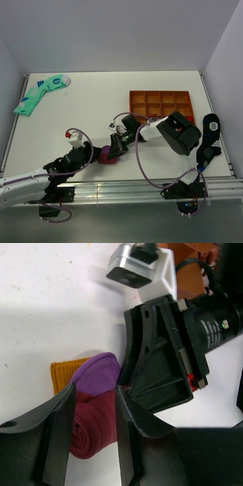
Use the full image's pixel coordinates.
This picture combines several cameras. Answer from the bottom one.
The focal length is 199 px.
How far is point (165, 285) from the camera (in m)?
0.184
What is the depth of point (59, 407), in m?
0.097
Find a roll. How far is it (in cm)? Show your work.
Position in the image: (93, 427)
Opposite edges: (91, 399), (93, 454)
Apparent size = √((93 − 91)² + (454 − 399)²) = 55 px
True size ≈ 5.0 cm
Distance from the camera = focal length × true size / apparent size = 199 × 5.0 / 55 = 18.1 cm
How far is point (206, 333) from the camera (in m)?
0.192
